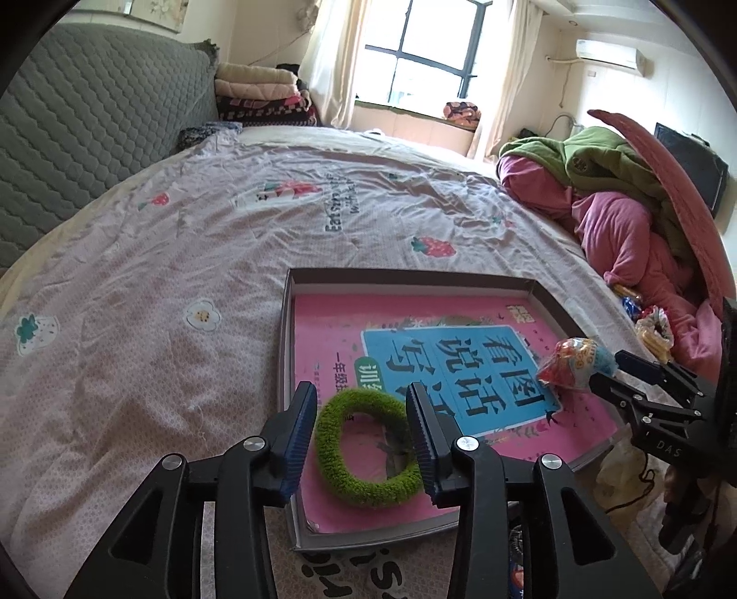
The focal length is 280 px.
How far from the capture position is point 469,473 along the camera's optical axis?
6.7 cm

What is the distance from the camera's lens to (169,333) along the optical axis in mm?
190

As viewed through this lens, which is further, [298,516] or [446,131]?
[446,131]

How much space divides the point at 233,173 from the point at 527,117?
3.296 metres

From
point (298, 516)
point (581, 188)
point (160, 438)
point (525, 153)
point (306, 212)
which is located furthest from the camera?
point (525, 153)

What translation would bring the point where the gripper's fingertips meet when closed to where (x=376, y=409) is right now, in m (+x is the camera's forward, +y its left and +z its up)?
(0.040, -0.008, -0.023)

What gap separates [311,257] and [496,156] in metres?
2.906

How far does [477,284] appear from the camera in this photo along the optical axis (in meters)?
0.308

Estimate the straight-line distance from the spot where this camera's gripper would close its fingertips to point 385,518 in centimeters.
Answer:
8.1

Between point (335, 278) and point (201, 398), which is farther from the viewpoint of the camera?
point (335, 278)

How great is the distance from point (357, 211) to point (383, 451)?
1.218 feet

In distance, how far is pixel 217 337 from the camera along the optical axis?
0.208 metres

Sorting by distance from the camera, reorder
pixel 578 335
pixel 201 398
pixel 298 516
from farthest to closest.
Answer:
pixel 578 335 → pixel 201 398 → pixel 298 516

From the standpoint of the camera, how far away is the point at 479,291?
1.026 feet

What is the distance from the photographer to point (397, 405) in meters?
0.172

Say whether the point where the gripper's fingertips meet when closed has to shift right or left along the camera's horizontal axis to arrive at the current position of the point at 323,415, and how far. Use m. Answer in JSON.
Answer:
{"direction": "left", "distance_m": 0.023}

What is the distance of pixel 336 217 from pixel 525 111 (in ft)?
10.697

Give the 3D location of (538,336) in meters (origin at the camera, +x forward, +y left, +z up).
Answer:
(0.277, -0.196, -0.023)

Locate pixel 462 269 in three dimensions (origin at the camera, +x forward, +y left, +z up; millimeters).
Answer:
(370, -134, 63)

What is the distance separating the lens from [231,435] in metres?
0.157

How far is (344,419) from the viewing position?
0.532 feet

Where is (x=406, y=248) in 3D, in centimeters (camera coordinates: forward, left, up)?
(37.8, -5.8, 9.2)

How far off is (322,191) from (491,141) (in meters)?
2.725

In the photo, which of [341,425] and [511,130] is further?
[511,130]

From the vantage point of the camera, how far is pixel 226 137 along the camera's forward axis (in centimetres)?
68.3

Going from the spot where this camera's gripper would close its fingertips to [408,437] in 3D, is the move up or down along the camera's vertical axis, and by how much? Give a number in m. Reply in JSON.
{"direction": "down", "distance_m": 0.045}

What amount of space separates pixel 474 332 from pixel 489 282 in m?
0.081
